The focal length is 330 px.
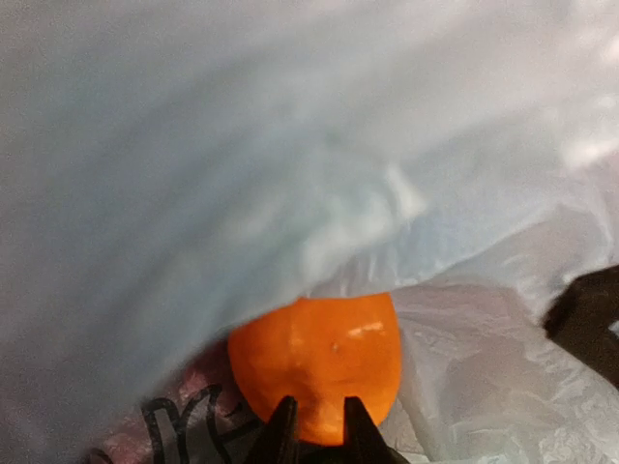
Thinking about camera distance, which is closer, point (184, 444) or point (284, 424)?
point (284, 424)

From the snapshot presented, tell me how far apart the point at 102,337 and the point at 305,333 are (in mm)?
83

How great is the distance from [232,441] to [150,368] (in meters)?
0.048

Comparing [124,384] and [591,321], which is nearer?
[591,321]

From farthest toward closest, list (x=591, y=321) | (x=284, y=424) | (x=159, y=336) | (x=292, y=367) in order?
1. (x=159, y=336)
2. (x=292, y=367)
3. (x=284, y=424)
4. (x=591, y=321)

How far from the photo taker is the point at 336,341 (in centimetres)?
10.5

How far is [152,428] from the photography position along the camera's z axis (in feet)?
0.345

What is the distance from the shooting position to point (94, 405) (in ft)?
0.310

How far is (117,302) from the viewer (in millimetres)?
115

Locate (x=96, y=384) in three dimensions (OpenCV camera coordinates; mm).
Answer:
(-86, 56, 98)

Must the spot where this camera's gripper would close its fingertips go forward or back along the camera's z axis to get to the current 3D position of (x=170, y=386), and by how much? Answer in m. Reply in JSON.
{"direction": "forward", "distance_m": 0.024}

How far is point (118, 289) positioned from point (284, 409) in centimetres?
8.5

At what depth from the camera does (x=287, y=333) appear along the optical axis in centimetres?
10.1

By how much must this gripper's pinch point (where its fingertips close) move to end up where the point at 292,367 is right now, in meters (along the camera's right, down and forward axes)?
(-0.009, -0.013, 0.005)

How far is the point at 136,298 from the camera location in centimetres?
11.9

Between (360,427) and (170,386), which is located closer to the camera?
(360,427)

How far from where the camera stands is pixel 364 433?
0.070m

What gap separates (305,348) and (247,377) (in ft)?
0.073

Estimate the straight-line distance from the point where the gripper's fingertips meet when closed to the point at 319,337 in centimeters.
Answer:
2.4

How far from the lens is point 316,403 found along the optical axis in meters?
0.096

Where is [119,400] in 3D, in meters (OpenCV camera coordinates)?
(-0.078, 0.063, 0.102)

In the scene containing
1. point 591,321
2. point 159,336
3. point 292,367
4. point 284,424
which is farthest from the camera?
point 159,336

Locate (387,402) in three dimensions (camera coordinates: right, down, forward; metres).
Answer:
(0.025, 0.057, 0.104)

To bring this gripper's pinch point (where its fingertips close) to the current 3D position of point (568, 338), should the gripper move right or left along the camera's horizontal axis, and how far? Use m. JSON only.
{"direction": "right", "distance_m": 0.056}

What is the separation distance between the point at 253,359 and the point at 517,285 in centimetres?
15.4

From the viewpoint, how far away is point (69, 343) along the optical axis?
0.320 feet

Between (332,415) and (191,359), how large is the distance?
6.6 cm
